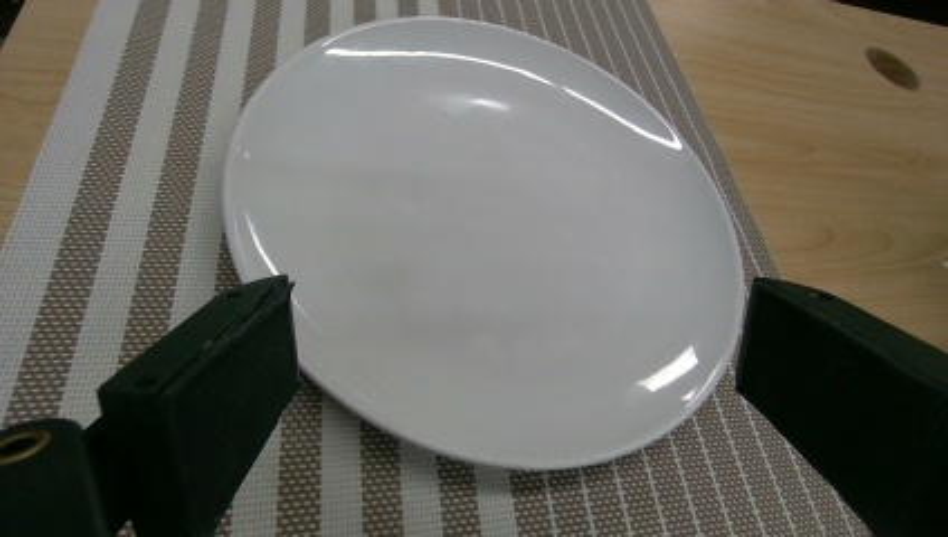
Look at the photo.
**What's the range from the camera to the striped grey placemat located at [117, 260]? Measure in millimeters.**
The camera is 152 millimeters from the striped grey placemat located at [117, 260].

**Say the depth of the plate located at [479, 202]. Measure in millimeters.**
202 millimeters, roughly.

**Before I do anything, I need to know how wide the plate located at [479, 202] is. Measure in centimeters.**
That'd be about 19.1 centimeters.

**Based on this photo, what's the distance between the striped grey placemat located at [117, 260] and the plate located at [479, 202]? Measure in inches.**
Straight line: 5.0 inches.

